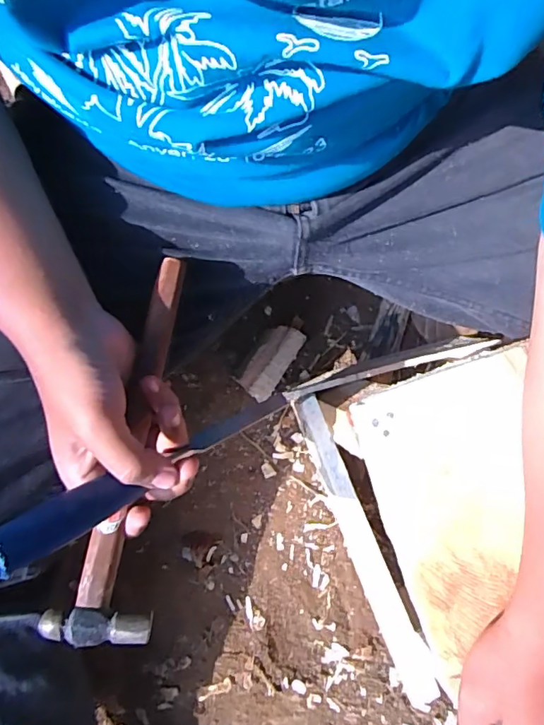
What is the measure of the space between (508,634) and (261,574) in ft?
0.942

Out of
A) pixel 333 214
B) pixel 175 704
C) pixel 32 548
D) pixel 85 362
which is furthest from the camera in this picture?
pixel 175 704

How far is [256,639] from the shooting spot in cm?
56.0

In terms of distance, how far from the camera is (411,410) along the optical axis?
0.369 m

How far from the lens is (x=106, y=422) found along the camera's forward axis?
0.278 metres

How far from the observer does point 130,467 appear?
0.923ft

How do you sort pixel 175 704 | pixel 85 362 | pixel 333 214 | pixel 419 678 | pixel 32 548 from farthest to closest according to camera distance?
1. pixel 175 704
2. pixel 419 678
3. pixel 333 214
4. pixel 85 362
5. pixel 32 548

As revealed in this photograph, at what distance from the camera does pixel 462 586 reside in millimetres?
371

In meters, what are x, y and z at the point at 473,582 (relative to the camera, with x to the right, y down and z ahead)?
(0.146, 0.160, 0.371)

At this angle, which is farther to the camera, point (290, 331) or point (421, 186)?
point (290, 331)

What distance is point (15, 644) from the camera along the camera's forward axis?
37.9 cm

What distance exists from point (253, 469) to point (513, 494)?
0.286 metres

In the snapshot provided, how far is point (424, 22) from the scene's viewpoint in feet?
0.752

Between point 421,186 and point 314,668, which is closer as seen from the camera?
point 421,186

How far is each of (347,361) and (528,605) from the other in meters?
0.313

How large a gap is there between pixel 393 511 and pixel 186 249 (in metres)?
0.244

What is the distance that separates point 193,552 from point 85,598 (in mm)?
246

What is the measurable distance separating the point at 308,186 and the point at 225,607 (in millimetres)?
451

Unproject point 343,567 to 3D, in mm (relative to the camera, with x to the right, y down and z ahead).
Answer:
(80, 230, 574)

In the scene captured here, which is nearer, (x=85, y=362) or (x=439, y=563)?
(x=85, y=362)

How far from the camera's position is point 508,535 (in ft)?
1.187

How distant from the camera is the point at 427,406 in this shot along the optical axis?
0.369m

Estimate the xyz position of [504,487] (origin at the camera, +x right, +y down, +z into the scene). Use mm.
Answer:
(163, 87, 357)
